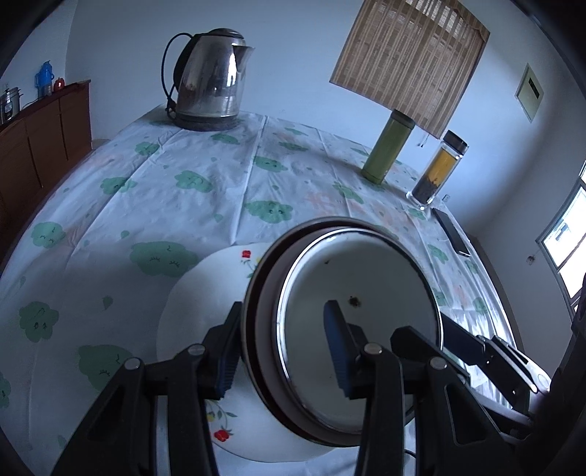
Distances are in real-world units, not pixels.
1. What is the distance between point (257, 85) and point (140, 219), measured point to point?
164.6 cm.
2. Looking at this photo, what's the depth of point (275, 292)?
8.9 cm.
3. Depth estimate for point (155, 214), please.
23.9 cm.
